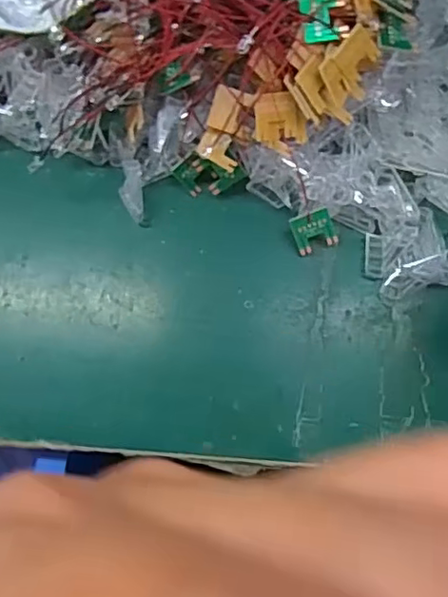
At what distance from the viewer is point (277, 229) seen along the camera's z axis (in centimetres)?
37.2

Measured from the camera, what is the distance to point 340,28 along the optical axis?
1.054 feet

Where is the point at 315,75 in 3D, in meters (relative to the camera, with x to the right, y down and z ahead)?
(0.051, -0.123, 0.321)

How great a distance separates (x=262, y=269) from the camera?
37.1cm

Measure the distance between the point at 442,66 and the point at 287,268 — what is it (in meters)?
0.166

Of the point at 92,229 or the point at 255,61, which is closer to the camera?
the point at 255,61

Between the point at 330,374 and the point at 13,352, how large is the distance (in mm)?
193

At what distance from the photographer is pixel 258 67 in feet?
1.043

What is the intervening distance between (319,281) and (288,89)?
0.386 feet

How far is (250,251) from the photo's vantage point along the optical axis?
1.221 feet

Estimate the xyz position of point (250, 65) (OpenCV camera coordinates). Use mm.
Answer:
(15, -127, 316)

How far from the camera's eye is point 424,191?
37.1cm

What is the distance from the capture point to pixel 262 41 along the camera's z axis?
12.30 inches

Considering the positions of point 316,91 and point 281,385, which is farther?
point 281,385

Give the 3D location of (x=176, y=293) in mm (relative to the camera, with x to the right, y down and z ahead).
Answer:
(-29, -3, 369)

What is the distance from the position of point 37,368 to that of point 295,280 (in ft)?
0.546

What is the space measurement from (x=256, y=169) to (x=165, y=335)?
116 mm

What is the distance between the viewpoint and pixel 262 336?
36.4 centimetres

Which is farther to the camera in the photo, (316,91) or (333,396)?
(333,396)

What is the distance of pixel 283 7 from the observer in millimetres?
309

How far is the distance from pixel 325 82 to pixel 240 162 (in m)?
0.069
